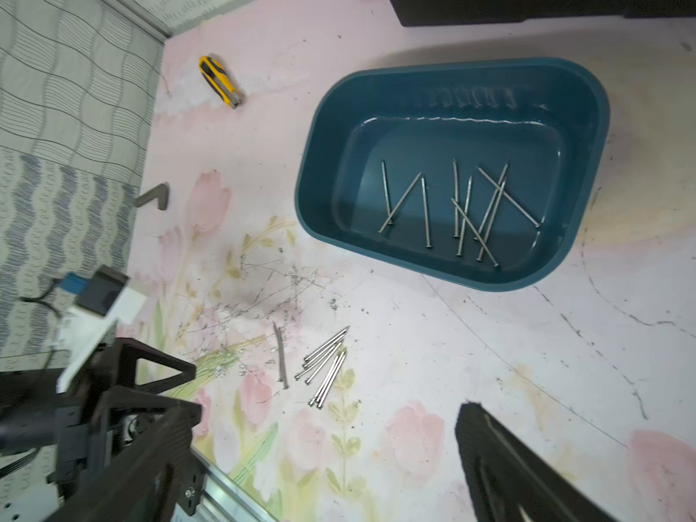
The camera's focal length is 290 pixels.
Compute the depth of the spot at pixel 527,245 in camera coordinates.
0.273 m
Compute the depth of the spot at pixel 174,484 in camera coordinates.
0.084 m
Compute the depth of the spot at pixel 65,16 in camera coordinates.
0.494 m
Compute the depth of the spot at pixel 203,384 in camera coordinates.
0.459 m
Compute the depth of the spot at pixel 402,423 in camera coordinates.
0.314 m
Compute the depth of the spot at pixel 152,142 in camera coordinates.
0.598 m
